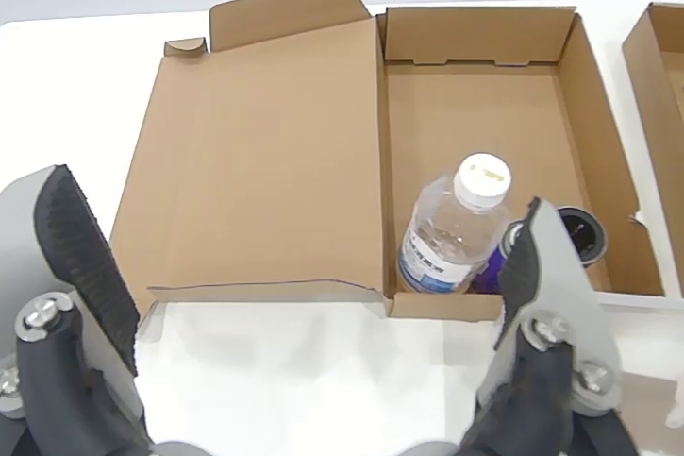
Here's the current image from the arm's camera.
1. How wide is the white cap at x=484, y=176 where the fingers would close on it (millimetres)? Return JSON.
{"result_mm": 30}
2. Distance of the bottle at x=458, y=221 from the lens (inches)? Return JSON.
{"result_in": 11.3}
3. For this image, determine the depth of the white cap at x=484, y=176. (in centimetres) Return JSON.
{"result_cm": 26.3}
